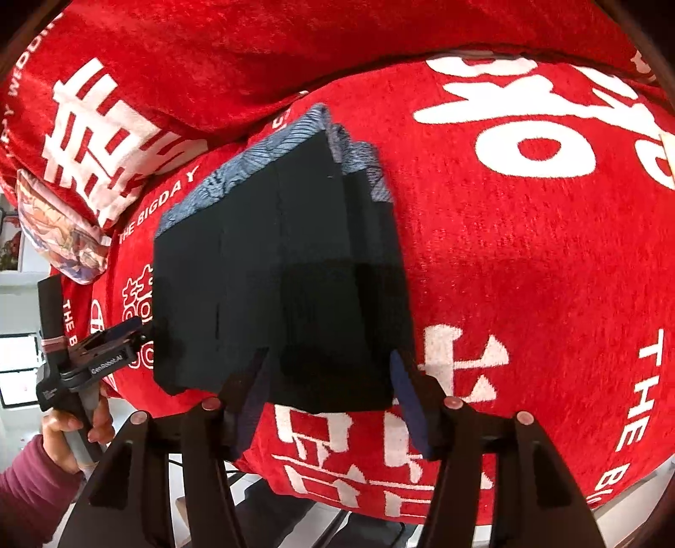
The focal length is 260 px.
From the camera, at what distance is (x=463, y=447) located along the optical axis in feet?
0.182

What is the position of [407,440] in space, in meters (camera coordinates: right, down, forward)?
(0.057, 0.117, 0.168)

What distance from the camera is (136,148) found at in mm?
266

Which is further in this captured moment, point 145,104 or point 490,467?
point 145,104

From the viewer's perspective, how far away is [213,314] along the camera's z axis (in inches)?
7.42

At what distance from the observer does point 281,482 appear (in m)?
0.244

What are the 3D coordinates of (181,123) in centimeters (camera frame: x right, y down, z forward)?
(-20.6, -22.2, 25.9)

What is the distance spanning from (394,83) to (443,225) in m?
0.169

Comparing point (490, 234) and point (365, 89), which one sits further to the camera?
point (365, 89)

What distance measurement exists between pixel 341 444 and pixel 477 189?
0.232 meters

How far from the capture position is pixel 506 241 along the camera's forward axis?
0.495 ft

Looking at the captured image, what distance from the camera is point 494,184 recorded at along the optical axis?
6.17 inches

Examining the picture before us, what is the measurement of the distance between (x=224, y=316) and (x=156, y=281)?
0.433 feet

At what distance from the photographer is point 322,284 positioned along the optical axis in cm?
13.7

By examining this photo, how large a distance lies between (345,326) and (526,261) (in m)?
0.133

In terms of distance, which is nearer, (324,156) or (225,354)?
(324,156)

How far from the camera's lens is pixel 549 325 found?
131mm

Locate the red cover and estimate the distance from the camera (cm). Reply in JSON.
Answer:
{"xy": [527, 253], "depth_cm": 14.3}
